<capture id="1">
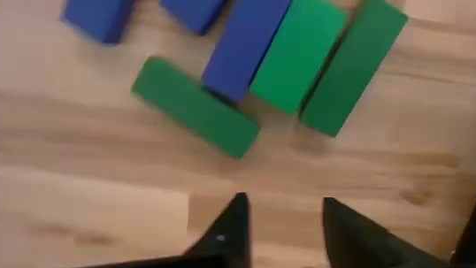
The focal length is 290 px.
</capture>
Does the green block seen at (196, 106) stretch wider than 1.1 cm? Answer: Yes.
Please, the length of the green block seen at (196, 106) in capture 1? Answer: 7.5 cm.
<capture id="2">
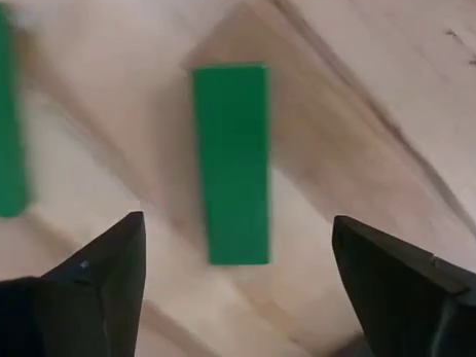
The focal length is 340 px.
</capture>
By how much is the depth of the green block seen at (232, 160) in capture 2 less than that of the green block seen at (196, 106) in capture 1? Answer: 4.3 cm.
